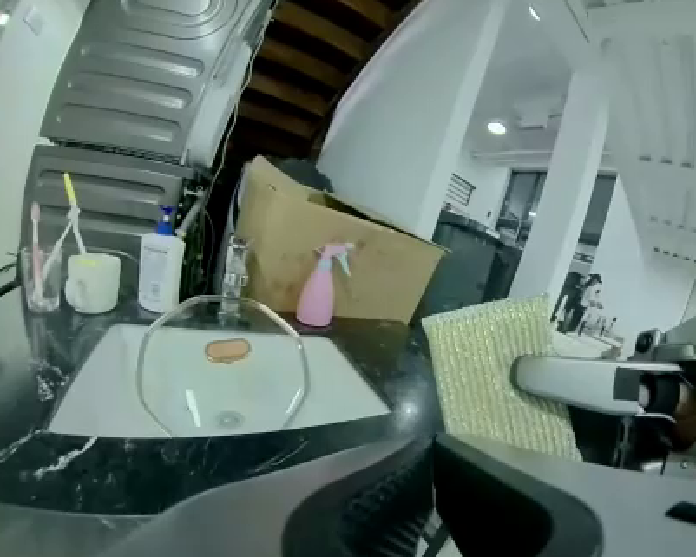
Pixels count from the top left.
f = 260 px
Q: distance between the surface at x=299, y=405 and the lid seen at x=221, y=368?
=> approx. 15.4 cm
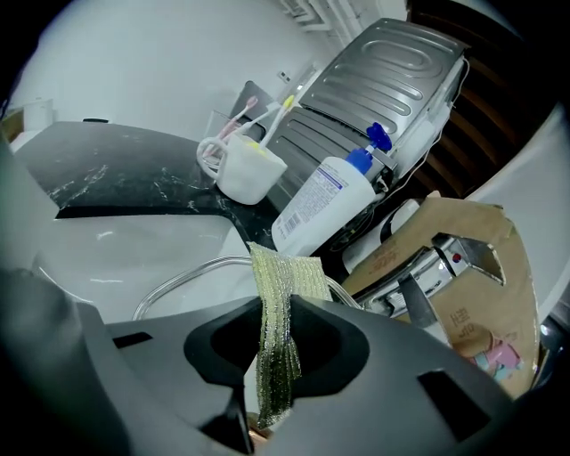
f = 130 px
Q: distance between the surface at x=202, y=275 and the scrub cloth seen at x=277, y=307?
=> approx. 9.9 cm
